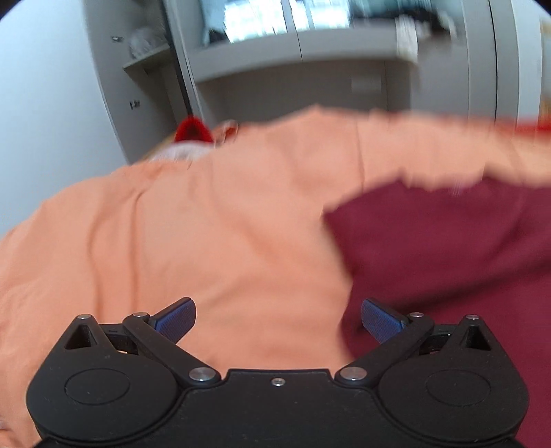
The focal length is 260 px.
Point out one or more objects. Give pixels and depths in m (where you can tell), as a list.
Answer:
- orange long-sleeved garment [206, 224]: 0.353 m
- white wall [51, 103]

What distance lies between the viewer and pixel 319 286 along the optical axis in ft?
0.846

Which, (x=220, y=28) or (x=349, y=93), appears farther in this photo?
(x=349, y=93)

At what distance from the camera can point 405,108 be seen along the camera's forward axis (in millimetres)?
1454

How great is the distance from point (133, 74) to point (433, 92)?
2.109 m

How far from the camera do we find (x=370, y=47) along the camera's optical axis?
1.144 m

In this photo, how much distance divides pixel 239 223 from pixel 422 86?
161.5 centimetres

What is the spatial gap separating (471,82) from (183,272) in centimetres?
197.1

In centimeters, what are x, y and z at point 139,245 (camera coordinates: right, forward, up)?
(-19.8, 33.0, -1.0)

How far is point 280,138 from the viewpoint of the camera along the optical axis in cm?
50.0

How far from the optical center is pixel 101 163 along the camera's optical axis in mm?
1289

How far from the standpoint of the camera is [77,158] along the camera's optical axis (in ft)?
3.618

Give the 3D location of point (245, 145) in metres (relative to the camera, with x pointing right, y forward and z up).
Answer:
(-0.075, 0.545, 0.206)

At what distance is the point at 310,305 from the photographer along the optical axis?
240 millimetres

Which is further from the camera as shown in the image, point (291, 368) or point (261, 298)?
point (261, 298)

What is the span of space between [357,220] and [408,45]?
148.1 cm

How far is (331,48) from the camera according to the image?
1189 millimetres

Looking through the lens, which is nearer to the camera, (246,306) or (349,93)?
(246,306)
